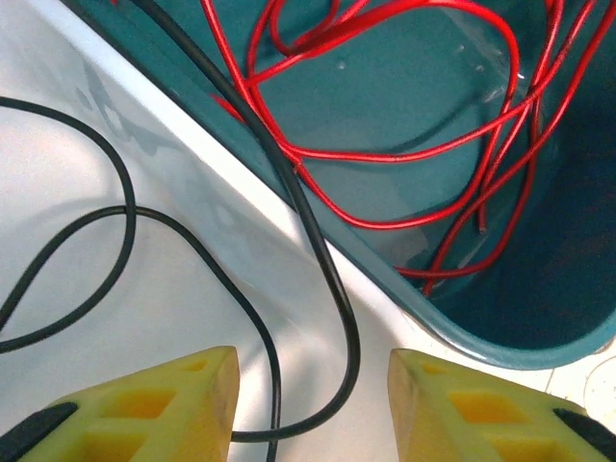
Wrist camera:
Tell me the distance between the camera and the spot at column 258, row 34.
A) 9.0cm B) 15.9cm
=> B
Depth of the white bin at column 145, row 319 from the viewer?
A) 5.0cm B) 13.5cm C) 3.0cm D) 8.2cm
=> B
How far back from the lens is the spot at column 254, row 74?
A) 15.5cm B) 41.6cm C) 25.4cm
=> A
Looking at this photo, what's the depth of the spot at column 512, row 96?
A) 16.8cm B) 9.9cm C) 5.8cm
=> A
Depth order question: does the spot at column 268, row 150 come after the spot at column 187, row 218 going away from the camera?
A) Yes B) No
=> B
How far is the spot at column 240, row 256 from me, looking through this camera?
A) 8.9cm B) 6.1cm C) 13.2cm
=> C
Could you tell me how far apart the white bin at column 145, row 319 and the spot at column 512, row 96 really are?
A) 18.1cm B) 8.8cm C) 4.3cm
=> A
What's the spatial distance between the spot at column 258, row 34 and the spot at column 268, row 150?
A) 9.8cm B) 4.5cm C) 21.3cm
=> A
